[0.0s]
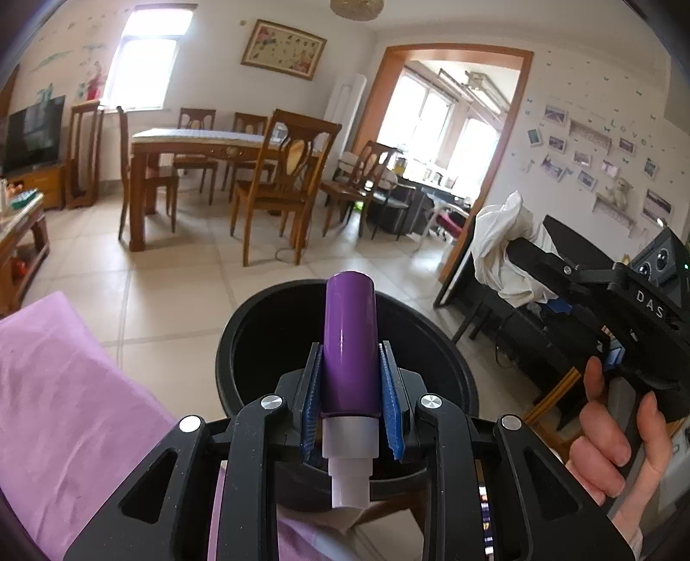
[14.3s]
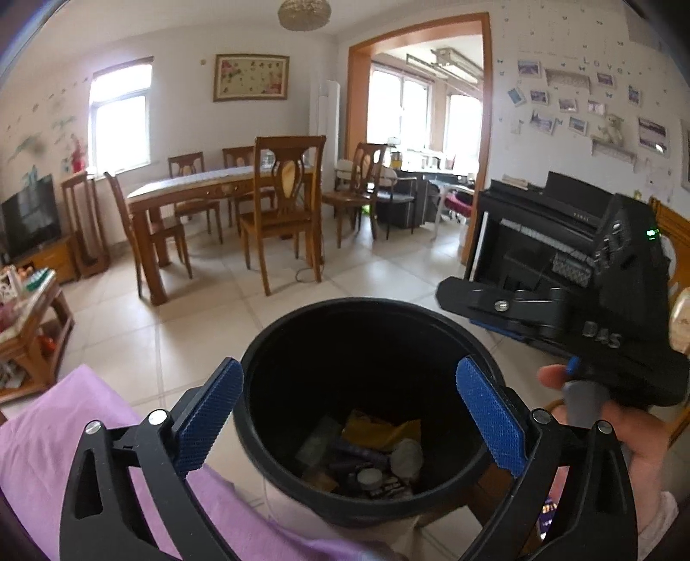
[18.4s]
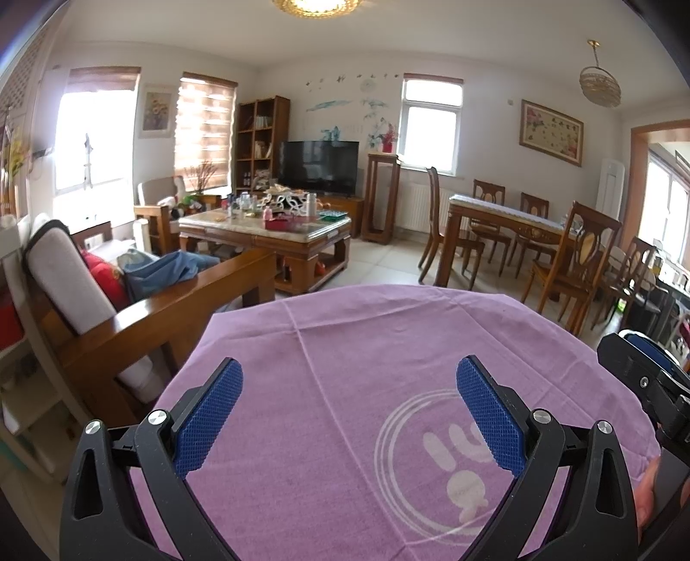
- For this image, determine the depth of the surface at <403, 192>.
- 3.25 m
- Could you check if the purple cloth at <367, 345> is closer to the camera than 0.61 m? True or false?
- True
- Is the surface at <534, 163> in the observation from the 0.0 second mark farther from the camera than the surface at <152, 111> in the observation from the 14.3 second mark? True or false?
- False
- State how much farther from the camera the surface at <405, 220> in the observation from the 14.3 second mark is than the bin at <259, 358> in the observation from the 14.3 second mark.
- 2.54 m
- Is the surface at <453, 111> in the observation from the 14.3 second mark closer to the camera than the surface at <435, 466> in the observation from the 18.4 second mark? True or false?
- False
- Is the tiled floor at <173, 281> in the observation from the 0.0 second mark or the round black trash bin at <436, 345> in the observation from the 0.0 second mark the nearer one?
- The round black trash bin
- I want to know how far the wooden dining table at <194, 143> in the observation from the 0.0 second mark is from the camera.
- 1.23 m
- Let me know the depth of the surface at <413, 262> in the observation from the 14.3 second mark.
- 2.22 m
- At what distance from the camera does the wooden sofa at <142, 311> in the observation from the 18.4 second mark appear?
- 0.56 m
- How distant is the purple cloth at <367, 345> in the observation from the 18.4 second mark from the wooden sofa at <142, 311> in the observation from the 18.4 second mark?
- 0.61 m
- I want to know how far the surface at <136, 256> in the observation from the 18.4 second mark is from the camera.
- 0.73 m
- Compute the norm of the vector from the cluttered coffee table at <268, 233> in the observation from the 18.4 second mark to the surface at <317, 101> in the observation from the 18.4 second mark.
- 2.84 m
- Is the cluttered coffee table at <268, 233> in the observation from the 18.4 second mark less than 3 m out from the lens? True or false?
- True
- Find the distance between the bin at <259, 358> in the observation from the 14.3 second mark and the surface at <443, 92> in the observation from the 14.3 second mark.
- 5.15 m
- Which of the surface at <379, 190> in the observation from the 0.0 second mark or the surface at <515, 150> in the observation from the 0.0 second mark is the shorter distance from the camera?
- The surface at <515, 150> in the observation from the 0.0 second mark
